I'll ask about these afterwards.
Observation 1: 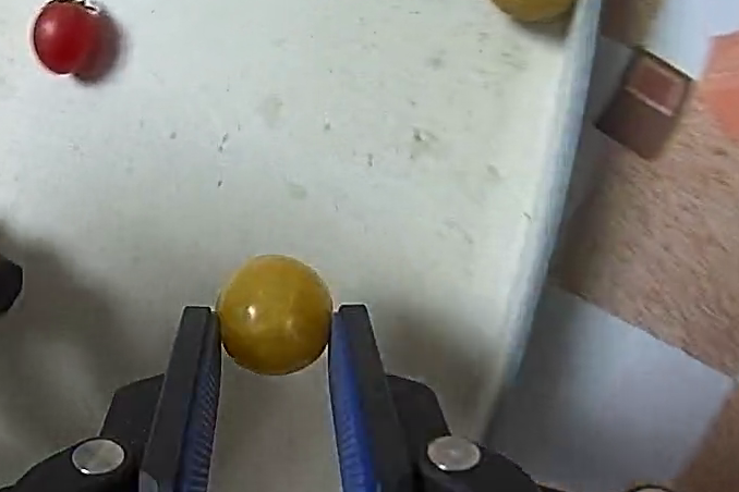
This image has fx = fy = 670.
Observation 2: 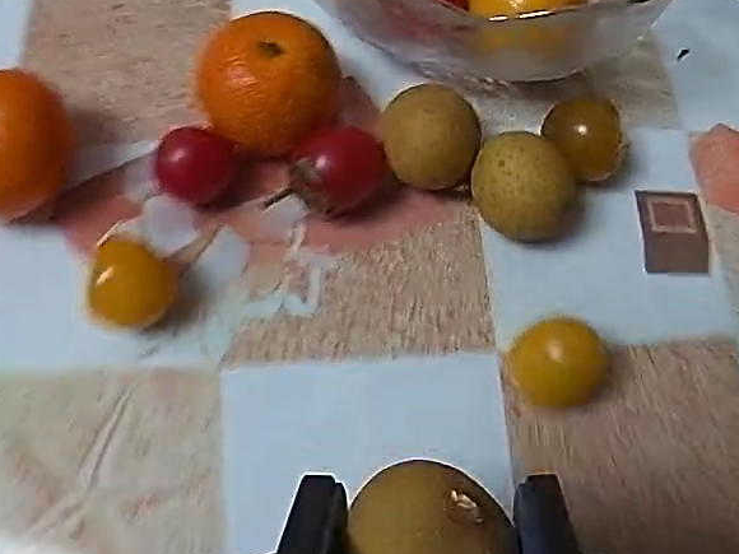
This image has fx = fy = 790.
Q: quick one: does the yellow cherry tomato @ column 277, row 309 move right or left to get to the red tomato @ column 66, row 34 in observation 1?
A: left
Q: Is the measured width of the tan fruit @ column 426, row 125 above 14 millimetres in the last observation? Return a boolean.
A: True
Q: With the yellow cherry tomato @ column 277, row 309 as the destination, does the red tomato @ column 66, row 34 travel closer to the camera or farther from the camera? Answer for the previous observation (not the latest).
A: closer
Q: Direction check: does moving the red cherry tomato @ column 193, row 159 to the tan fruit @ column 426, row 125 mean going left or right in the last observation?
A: right
